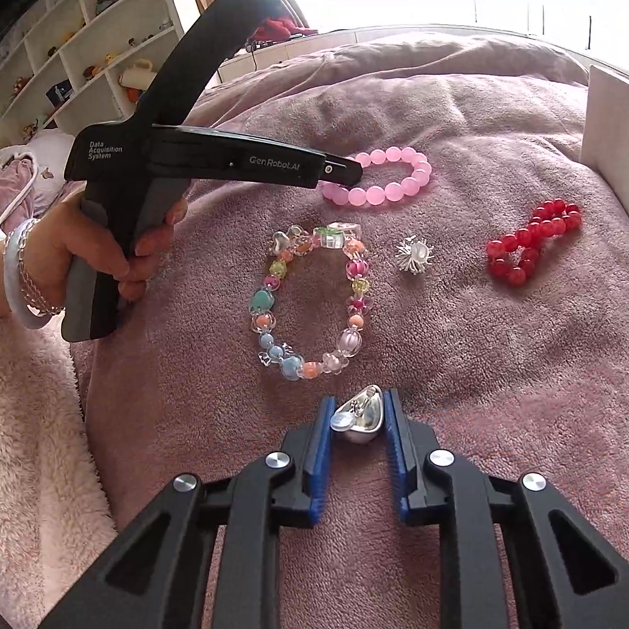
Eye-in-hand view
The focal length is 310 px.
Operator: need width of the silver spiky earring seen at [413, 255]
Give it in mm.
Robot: 18 mm.
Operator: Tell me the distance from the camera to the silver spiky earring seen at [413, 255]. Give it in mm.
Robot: 145 mm.
